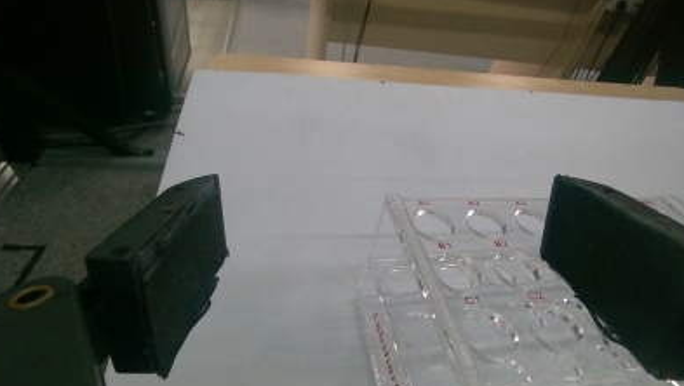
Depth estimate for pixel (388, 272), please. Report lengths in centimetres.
Approximately 22.1 centimetres.

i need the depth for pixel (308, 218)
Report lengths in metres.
Around 0.244 metres.

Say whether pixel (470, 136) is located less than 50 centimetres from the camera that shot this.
Yes

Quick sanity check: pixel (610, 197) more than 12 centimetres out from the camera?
No

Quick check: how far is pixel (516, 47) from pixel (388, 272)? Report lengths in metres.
Around 1.727 metres.

